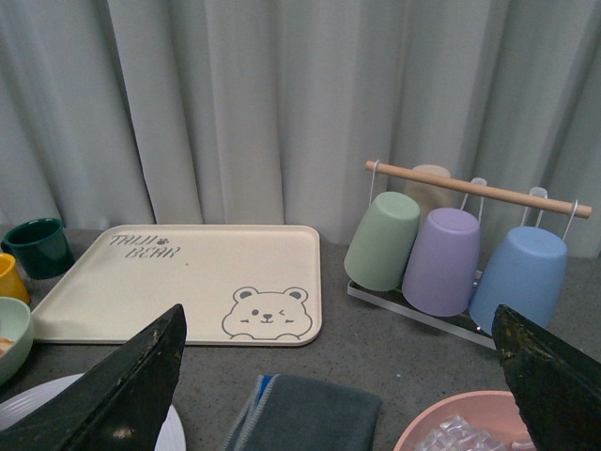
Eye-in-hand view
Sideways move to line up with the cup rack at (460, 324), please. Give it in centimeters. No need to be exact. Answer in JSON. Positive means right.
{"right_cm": 19}
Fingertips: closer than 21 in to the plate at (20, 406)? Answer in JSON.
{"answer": true}
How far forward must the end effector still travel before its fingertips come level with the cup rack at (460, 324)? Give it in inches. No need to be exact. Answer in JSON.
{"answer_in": 10}
